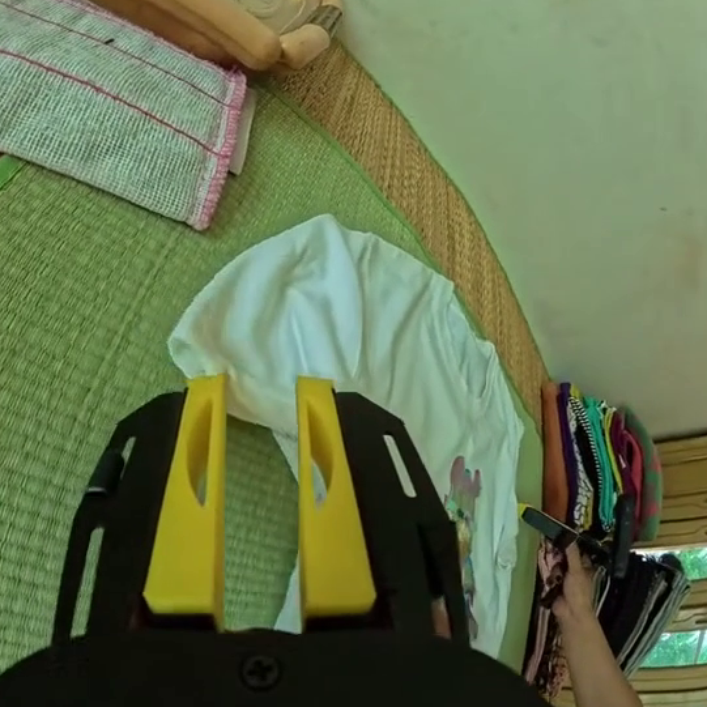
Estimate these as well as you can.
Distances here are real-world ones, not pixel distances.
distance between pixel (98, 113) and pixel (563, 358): 148.0 cm
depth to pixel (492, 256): 93.6 cm
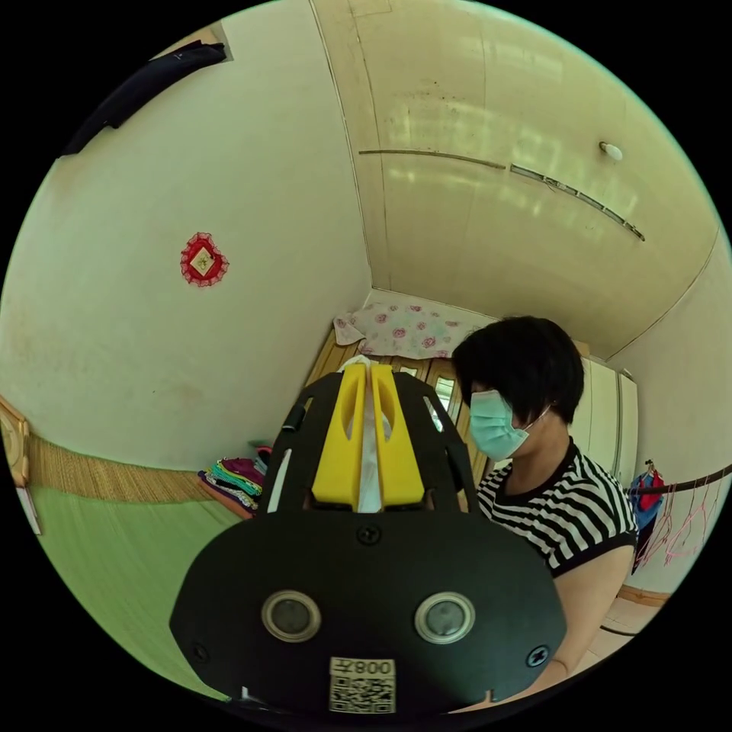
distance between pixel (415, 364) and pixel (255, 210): 224.9 cm
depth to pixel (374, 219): 249.6 cm
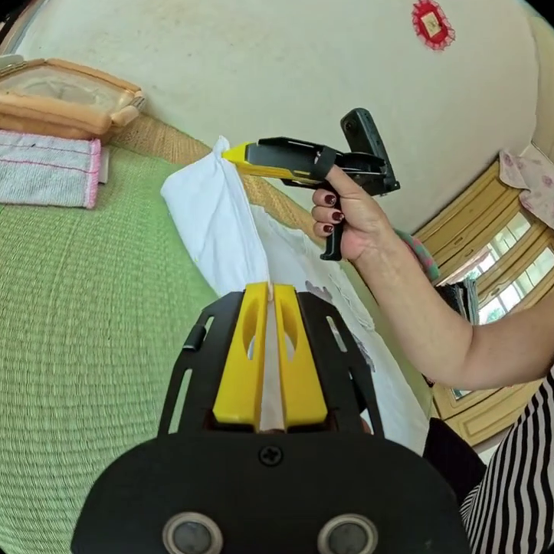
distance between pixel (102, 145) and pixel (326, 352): 53.0 cm
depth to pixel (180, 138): 60.2 cm
